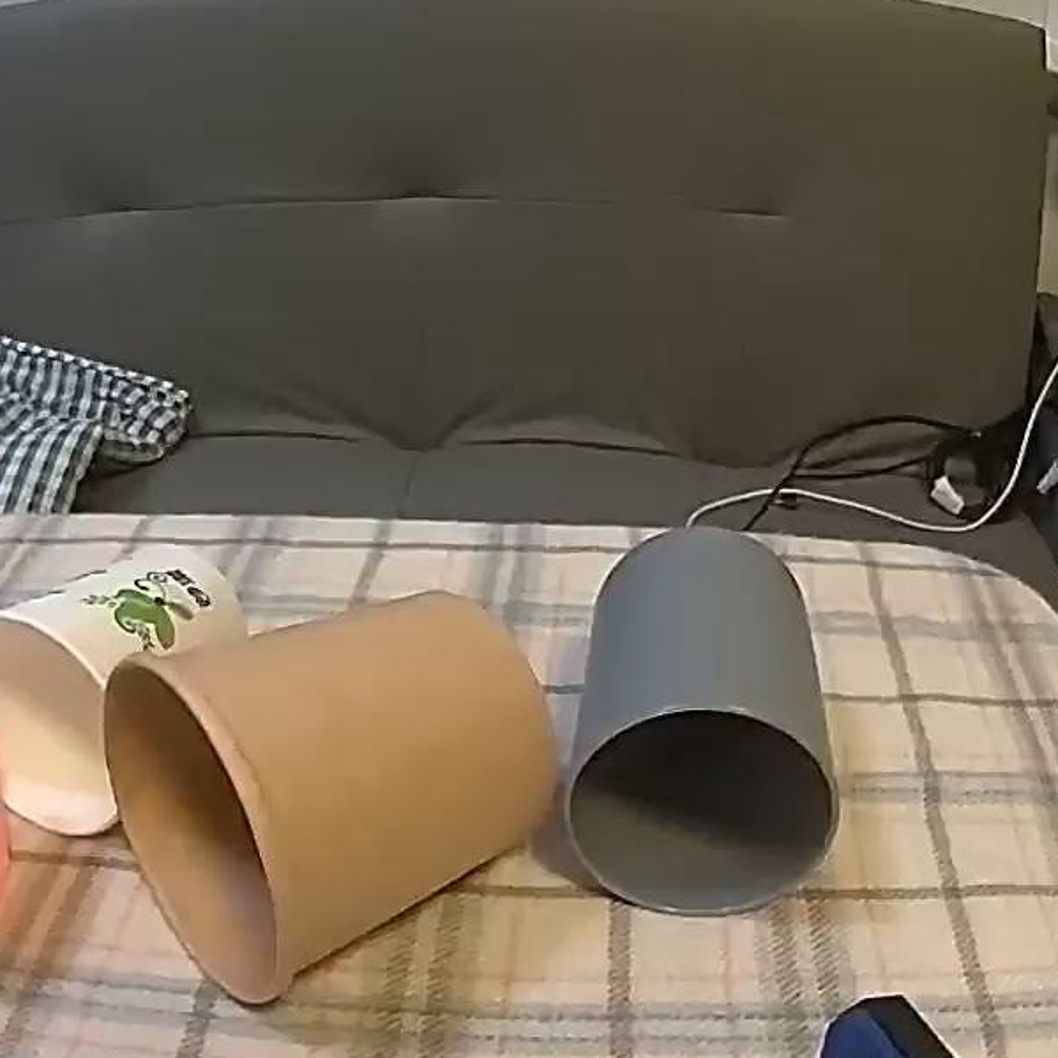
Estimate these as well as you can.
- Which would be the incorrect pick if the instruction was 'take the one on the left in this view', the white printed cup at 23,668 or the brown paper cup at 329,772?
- The brown paper cup
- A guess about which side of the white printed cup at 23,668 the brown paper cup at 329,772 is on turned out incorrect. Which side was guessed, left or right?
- Left
